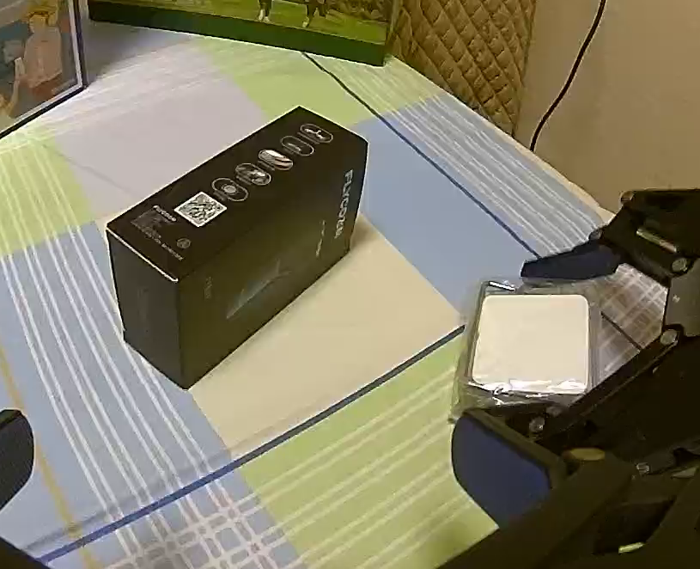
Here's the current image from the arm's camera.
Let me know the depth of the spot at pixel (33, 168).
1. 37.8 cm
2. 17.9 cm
1.
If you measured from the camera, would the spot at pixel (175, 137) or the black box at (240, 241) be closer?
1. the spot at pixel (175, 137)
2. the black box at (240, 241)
2.
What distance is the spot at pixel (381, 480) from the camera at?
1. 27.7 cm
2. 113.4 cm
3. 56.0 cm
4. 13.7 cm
1.
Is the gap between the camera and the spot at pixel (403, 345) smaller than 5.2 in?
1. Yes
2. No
2.
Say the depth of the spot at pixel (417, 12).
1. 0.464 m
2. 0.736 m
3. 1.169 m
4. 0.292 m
2.
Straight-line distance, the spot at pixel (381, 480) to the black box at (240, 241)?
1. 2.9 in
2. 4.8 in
2.
